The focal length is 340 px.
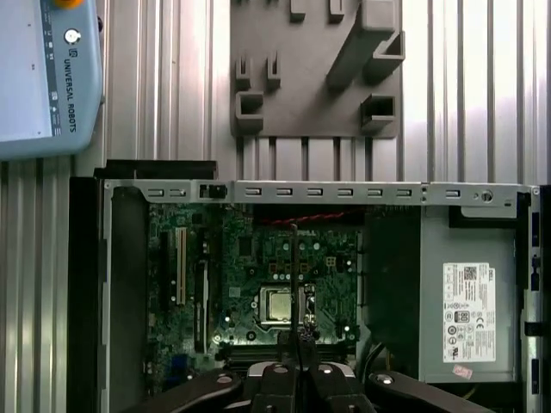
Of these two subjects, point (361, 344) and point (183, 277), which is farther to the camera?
point (361, 344)

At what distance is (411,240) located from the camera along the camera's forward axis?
279 millimetres

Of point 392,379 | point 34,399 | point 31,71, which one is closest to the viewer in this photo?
point 392,379

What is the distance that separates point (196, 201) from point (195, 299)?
0.13 m

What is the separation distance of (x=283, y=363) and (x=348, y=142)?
34.0 cm

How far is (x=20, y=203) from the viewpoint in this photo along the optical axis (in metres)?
0.40

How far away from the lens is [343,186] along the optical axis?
24.6 cm

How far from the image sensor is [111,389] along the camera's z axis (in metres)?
0.25

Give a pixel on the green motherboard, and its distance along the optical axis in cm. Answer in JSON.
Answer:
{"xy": [240, 257], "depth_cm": 39.9}

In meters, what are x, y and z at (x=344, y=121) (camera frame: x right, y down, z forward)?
(0.086, -0.109, 0.415)

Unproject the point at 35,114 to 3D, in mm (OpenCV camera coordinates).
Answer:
(-261, -106, 368)

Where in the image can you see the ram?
(296, 274)

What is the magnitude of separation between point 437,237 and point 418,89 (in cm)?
24.3

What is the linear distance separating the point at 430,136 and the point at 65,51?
1.416 feet

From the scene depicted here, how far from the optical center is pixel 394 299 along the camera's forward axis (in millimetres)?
315

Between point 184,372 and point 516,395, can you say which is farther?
point 184,372

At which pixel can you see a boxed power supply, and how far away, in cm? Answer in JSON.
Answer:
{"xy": [470, 292], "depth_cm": 26.5}

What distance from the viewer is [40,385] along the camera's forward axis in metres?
0.40

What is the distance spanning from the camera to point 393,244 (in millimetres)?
320

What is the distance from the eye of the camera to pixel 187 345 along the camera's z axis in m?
0.39
